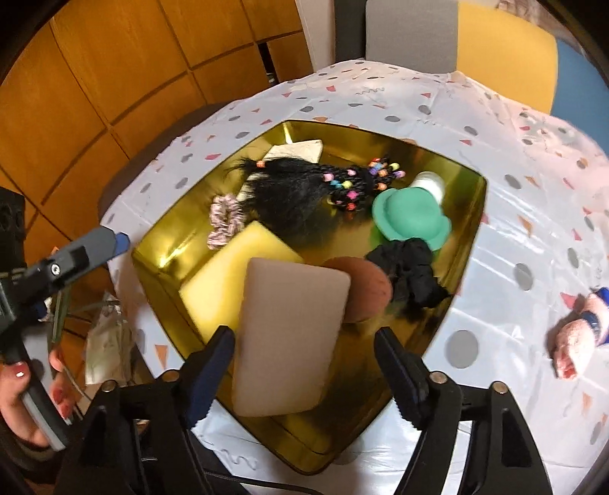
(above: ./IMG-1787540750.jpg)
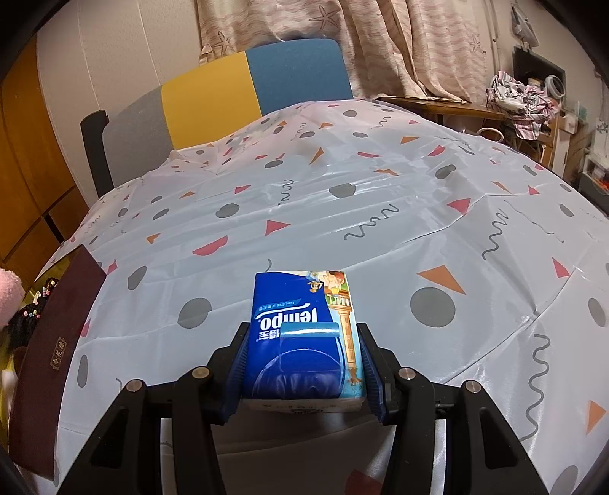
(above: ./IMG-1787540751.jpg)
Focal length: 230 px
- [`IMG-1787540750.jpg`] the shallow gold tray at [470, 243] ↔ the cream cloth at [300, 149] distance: 21.8 centimetres.
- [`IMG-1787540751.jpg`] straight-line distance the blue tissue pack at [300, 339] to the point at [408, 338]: 6.5 centimetres.
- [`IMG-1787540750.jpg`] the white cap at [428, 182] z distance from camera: 18.6 centimetres.
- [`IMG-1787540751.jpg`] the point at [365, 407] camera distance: 9.5 centimetres.
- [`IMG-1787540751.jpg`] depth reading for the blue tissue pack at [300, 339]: 9.7 centimetres.
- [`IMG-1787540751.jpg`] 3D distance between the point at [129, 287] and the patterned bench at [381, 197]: 28.1 centimetres.
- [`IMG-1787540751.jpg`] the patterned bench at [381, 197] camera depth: 22.6 centimetres.
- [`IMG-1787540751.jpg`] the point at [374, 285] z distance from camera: 15.1 centimetres.
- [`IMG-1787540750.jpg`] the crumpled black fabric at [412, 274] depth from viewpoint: 14.5 centimetres.
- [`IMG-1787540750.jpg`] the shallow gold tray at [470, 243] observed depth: 13.6 centimetres.
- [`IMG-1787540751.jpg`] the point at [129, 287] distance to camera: 19.6 centimetres.
